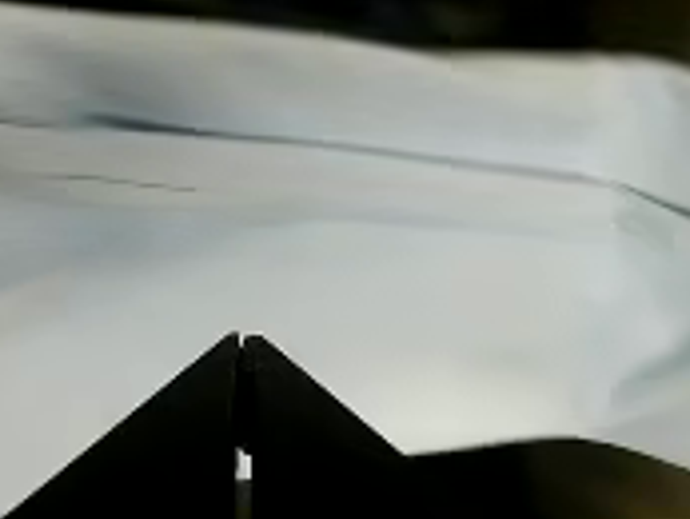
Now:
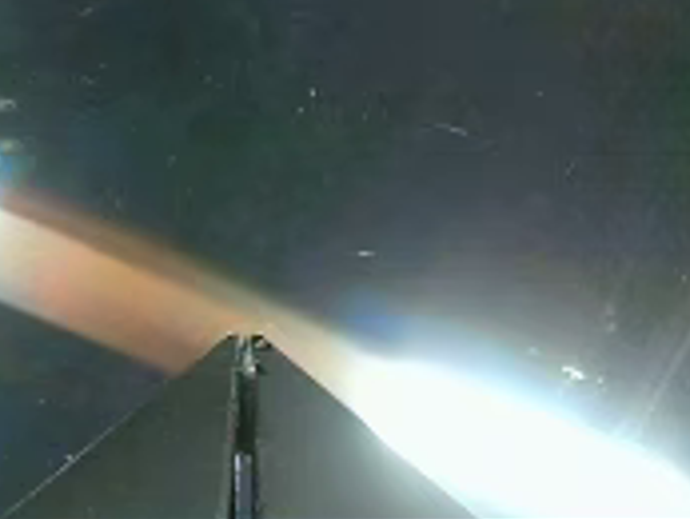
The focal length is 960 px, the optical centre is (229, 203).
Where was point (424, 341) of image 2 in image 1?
out of view
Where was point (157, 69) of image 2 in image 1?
out of view
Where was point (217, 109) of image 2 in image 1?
out of view
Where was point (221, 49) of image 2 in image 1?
out of view
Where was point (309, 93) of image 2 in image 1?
out of view
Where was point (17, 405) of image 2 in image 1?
out of view
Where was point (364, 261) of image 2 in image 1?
out of view
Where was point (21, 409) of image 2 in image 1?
out of view
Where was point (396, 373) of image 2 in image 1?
out of view
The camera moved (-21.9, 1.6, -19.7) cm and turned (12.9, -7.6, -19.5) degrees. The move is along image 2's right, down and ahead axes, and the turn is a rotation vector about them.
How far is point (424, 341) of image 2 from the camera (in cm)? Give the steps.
Match in image 1: out of view, so can't triangulate
Depth ≈ 48.0 cm
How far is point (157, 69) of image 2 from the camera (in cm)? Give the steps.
Match in image 1: out of view, so can't triangulate
Depth ≈ 41.4 cm
